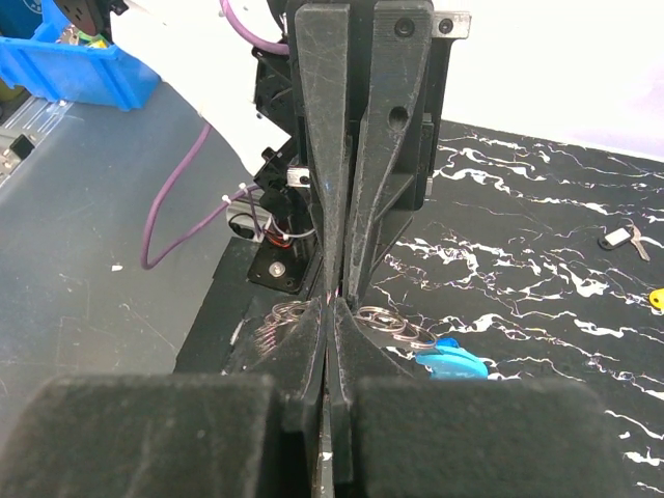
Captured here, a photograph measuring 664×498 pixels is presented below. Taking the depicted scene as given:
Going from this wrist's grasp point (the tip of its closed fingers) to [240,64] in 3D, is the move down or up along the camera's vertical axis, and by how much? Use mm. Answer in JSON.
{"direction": "up", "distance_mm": 179}

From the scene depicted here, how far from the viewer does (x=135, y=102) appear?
26.16 inches

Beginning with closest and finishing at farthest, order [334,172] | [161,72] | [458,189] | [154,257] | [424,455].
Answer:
1. [424,455]
2. [334,172]
3. [161,72]
4. [154,257]
5. [458,189]

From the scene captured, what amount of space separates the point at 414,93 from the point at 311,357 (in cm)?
11.8

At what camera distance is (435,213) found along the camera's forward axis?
1.797 feet

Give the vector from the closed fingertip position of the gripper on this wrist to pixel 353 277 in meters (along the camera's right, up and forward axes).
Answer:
(0.010, 0.010, 0.011)

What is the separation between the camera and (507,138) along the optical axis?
0.611m

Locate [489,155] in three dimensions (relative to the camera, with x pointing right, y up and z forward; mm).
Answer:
(230, 144, 595)

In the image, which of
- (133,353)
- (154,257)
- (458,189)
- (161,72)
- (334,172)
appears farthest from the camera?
(458,189)

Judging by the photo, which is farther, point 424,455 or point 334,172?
point 334,172

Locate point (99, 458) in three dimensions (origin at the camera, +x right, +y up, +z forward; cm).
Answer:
(-1.7, -1.5, 3.0)

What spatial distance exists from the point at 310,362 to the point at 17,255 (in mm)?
618

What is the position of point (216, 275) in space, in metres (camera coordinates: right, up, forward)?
(-0.146, -0.028, 0.512)

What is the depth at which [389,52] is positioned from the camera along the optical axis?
15.8cm

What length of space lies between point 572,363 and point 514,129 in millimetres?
357

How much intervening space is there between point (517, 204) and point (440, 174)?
11.1cm

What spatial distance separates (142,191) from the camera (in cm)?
58.6

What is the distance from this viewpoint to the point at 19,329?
486mm

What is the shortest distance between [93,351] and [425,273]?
15.92 inches

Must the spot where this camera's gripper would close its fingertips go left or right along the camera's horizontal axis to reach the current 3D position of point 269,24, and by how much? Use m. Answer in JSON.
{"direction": "left", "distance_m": 0.046}

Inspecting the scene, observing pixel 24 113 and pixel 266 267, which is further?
pixel 24 113

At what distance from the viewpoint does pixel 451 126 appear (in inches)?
24.71

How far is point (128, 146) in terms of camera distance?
0.633 m

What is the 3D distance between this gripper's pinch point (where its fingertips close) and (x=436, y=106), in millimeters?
115

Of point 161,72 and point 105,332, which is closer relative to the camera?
point 161,72

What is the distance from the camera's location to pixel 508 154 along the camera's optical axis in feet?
1.950

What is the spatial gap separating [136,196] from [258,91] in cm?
34.9
